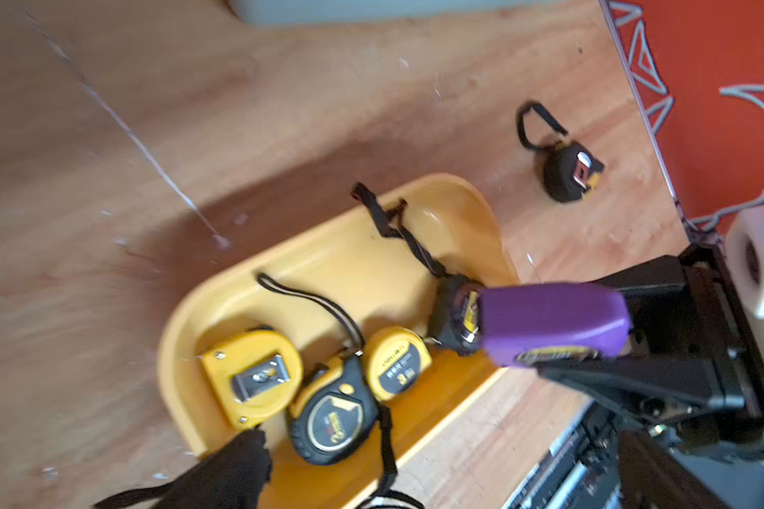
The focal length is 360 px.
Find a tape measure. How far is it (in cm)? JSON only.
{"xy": [252, 366], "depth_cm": 24.0}
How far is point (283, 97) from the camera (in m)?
0.288
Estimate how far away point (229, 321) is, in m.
0.261
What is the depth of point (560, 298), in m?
0.173
